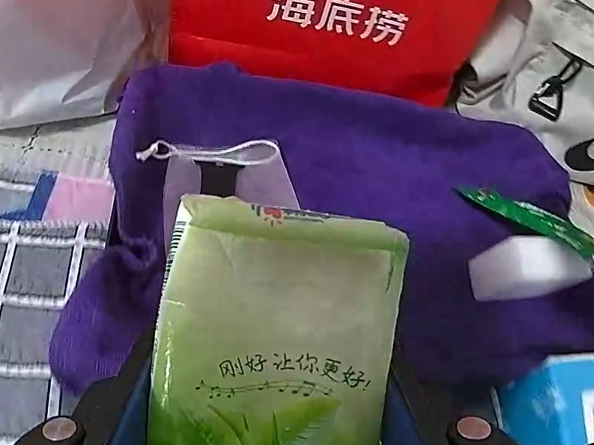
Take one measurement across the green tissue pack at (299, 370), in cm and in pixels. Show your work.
Real span: about 5.0 cm
Edge pixels: (154, 349), (386, 383)
Span in pixels = sqrt((386 - 154)^2 + (383 - 349)^2) = 234 px
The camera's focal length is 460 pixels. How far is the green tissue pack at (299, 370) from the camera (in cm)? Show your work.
Depth = focal length * real span / span in pixels = 460 * 5.0 / 234 = 9.8 cm
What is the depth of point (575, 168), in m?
0.373
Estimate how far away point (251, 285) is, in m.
0.094
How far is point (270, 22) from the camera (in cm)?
29.4
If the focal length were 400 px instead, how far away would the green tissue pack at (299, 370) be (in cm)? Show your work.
Depth = focal length * real span / span in pixels = 400 * 5.0 / 234 = 8.5 cm
